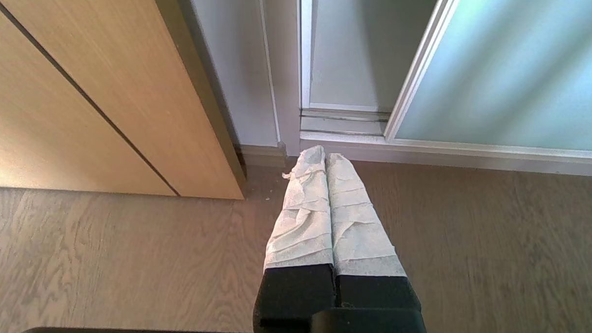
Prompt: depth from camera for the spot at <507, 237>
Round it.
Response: Around 28 in.

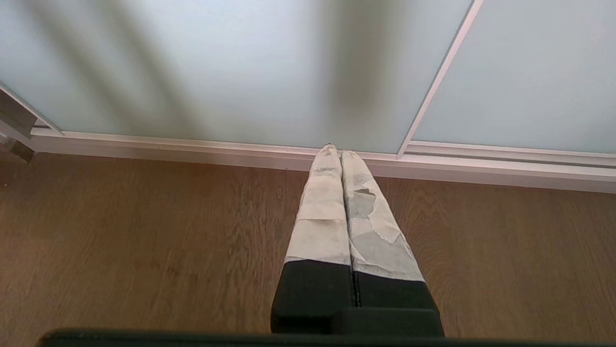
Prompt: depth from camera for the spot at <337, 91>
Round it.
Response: Around 21 in.

